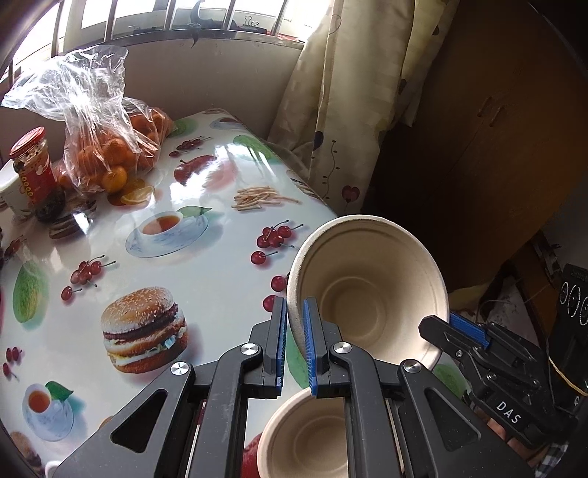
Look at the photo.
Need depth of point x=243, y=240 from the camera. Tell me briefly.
The camera sees point x=243, y=240 at a depth of 27.2 centimetres.

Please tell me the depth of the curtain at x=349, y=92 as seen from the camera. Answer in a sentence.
The image puts the curtain at x=349, y=92 at a depth of 36.3 centimetres.

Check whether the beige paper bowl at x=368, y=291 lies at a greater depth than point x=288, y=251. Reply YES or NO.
NO.

